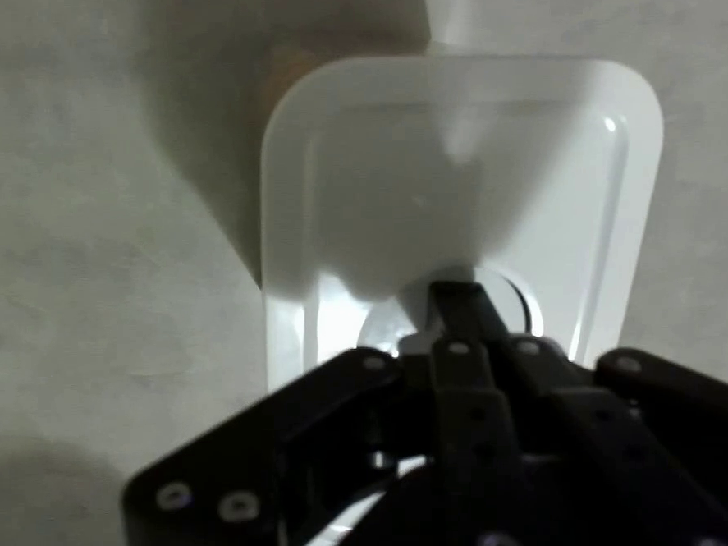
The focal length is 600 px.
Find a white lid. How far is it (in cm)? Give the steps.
Position in the image: (455, 190)
Edges: (261, 225), (647, 213)
Size in pixels = sqrt((647 - 261)**2 + (225 - 213)**2) = 386 px
Real size ~ 10.7 cm
Distance from the camera = focal length * real size / size in pixels = 600 * 10.7 / 386 = 16.6 cm
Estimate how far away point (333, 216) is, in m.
0.156
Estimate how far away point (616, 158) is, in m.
0.161
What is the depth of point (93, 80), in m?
0.279
